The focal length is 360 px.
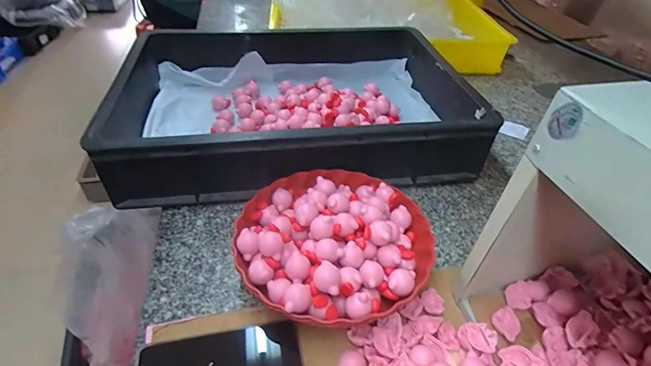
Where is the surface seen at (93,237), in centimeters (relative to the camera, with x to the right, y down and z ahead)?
(-51.0, 11.9, 79.3)

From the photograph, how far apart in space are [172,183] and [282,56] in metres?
0.41

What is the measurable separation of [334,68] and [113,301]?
0.82 meters

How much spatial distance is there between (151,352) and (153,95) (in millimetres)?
461

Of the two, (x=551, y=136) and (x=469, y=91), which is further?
(x=469, y=91)

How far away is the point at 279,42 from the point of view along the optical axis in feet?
2.53

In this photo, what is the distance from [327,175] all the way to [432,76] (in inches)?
13.11

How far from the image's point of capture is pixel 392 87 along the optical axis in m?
0.80

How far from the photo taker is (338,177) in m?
0.53

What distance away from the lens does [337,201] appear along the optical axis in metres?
0.46

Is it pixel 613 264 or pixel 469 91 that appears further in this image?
pixel 469 91

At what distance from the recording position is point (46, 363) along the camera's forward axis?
42.74 inches

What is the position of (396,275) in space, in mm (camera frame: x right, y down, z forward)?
(78, 102, 398)

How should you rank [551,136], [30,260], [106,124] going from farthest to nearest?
[30,260], [106,124], [551,136]

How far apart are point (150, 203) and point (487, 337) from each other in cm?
46.6

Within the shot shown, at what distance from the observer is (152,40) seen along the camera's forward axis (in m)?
0.71

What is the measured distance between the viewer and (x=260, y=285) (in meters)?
0.40

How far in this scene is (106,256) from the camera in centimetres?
87.3

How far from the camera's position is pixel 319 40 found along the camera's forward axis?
803 mm

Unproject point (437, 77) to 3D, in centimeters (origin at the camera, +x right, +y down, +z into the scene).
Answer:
(21.1, -19.9, 68.0)

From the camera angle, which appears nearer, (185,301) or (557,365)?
(557,365)

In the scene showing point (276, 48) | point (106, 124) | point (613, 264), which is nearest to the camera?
point (613, 264)

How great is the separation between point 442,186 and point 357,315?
311 mm
